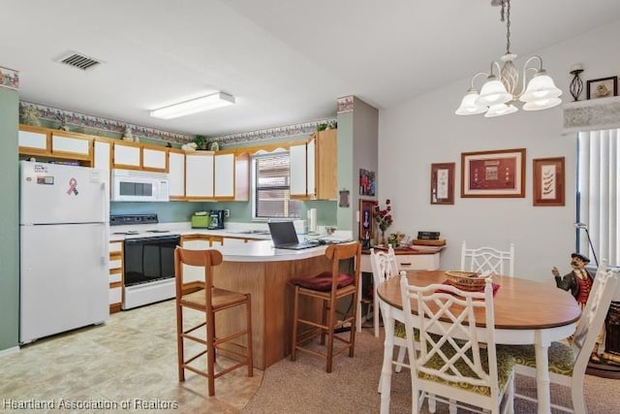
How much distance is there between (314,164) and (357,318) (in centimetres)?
185

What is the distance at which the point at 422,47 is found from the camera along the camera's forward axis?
2928 millimetres

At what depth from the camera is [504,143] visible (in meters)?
3.54

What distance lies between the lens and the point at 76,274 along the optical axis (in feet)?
11.4

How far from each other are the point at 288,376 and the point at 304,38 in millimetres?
2566

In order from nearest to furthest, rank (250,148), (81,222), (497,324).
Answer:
1. (497,324)
2. (81,222)
3. (250,148)

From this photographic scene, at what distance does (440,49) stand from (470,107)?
1.08 metres

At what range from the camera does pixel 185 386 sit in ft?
7.94

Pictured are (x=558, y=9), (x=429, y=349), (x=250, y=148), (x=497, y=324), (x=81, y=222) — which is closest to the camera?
(x=497, y=324)

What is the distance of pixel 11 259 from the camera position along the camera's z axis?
2.99 meters

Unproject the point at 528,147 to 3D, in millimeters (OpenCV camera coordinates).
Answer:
(2185, -591, 3410)

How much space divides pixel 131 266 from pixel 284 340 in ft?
7.98

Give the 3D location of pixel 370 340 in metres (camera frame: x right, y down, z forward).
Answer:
(0.58, 1.28, 3.25)

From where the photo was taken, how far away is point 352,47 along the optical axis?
9.13 feet

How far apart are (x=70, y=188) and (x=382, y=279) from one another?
10.3 ft

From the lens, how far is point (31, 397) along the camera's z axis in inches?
89.9

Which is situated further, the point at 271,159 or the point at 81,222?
the point at 271,159

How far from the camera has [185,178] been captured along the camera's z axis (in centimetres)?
530

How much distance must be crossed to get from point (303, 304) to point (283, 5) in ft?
7.77

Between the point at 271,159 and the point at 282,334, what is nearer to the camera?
the point at 282,334

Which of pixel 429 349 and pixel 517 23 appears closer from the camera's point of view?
pixel 429 349

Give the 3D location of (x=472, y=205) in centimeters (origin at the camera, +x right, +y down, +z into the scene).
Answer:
(177, -2, 373)

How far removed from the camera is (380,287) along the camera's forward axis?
7.23 ft
